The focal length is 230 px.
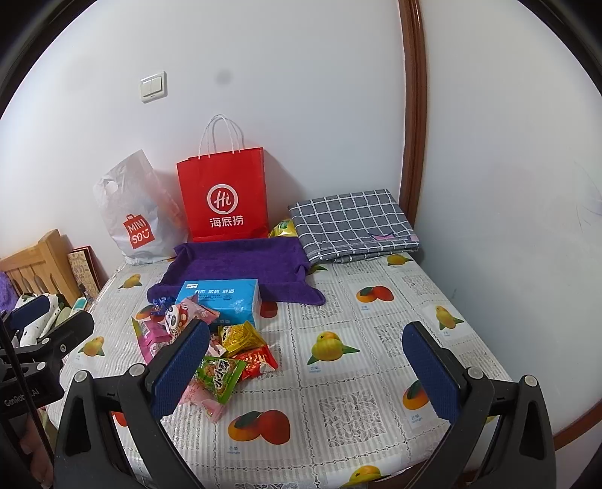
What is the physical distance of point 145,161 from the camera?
480mm

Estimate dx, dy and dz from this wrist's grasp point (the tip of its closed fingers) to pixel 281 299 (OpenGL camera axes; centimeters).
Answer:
(-5.1, -5.1, -33.1)

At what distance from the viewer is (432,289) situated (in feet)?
1.558

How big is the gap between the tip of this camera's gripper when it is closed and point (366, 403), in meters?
0.235

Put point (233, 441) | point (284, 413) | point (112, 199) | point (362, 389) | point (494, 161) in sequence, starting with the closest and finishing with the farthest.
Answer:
1. point (233, 441)
2. point (284, 413)
3. point (362, 389)
4. point (494, 161)
5. point (112, 199)

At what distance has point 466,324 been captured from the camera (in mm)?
376

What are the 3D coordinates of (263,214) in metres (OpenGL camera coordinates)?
(-0.115, 0.111, -0.616)

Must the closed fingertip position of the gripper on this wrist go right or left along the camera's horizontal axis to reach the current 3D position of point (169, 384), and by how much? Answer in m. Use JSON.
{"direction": "left", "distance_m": 0.051}

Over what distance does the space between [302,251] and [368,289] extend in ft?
0.608

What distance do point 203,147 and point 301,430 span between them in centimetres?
70.7

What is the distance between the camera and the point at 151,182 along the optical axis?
50.1 cm

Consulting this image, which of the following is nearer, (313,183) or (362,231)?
(362,231)

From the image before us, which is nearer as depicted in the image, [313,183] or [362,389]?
[362,389]

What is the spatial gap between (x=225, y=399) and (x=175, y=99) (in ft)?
2.428

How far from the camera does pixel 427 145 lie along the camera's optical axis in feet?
1.968

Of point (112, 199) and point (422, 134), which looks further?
point (422, 134)

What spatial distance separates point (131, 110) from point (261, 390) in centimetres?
82.1

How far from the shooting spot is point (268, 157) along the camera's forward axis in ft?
2.083

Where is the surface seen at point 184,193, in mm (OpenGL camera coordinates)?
(-324, 166, -544)

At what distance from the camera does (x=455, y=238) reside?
1.832 feet

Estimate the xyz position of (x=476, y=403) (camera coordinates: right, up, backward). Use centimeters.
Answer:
(5.3, -4.6, -4.6)

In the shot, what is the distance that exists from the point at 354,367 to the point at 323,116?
638 mm

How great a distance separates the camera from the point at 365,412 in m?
0.257

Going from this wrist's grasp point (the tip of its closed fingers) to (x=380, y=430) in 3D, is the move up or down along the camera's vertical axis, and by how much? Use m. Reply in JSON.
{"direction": "down", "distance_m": 0.193}

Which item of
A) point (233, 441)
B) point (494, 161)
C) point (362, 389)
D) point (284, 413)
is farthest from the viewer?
point (494, 161)

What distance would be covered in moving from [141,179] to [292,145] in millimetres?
438

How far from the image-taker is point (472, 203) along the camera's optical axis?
471mm
